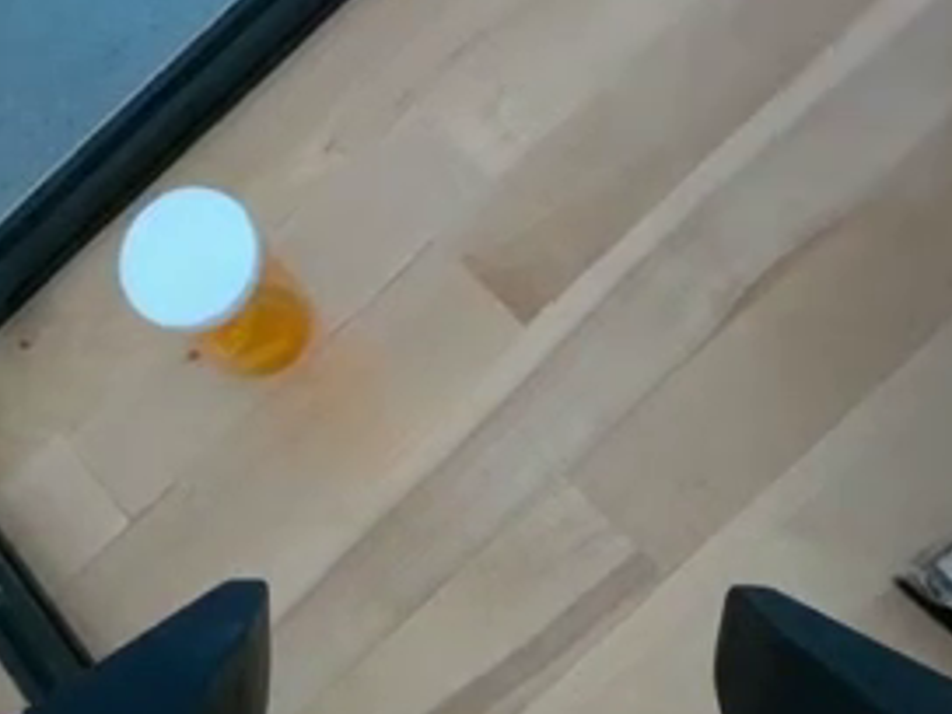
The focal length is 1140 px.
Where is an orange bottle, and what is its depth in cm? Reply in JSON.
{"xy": [211, 285], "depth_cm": 34.4}
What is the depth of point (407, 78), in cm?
41.8
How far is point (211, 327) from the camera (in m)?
0.347
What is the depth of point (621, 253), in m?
0.384
